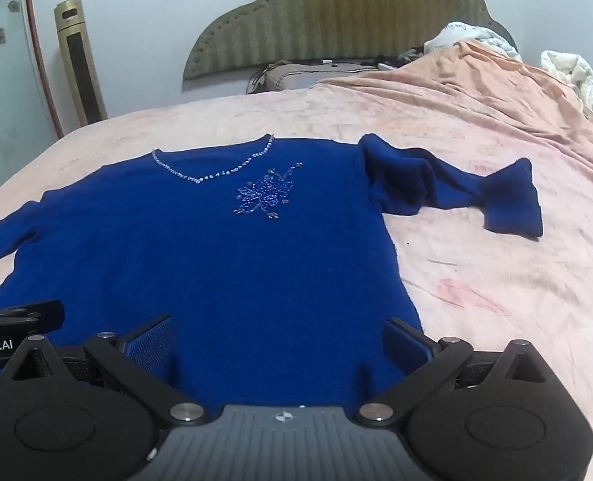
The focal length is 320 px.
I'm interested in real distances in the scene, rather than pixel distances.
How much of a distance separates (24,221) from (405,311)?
0.479m

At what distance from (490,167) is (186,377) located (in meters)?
0.359

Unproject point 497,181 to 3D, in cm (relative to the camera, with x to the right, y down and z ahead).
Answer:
(17.8, -5.2, 24.1)

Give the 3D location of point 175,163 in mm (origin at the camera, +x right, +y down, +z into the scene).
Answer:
(-165, -105, 410)

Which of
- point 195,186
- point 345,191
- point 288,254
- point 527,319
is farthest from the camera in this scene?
point 195,186

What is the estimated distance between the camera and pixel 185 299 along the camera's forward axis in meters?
0.217

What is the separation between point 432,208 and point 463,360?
0.707 feet

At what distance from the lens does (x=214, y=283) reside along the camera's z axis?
22.8 centimetres

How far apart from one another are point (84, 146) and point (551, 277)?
2.764 ft

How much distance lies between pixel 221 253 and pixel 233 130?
11.92 inches

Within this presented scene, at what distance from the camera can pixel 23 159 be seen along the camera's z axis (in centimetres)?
100.5

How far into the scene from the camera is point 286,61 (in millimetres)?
1250

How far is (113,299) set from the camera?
22.1cm

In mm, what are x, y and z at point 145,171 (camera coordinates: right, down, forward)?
(-207, -95, 401)

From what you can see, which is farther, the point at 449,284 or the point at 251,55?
the point at 251,55

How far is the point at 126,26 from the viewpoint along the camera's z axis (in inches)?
43.44

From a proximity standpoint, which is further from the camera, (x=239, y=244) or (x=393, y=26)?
(x=393, y=26)

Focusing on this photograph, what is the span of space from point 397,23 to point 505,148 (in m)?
1.434

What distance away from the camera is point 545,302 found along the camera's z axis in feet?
0.558

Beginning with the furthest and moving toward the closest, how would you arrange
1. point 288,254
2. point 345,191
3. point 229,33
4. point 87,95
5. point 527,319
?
point 229,33 → point 87,95 → point 345,191 → point 288,254 → point 527,319

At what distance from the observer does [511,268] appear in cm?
19.9

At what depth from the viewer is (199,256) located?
0.253 m

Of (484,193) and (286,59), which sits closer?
(484,193)
